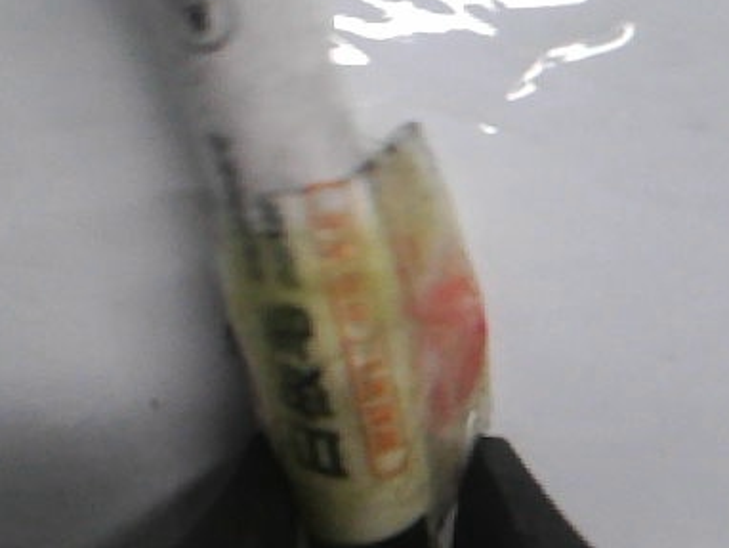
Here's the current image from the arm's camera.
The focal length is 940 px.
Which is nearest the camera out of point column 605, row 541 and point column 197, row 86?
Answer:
point column 197, row 86
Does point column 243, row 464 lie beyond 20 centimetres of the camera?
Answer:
no
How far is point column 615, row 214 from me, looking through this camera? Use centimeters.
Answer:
about 12.1 centimetres
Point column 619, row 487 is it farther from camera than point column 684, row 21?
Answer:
yes
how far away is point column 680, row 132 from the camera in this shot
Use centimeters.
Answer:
about 11.9 centimetres
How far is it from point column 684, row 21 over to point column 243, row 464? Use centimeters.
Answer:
about 7.4 centimetres
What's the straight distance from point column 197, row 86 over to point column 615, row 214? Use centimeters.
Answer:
about 6.2 centimetres
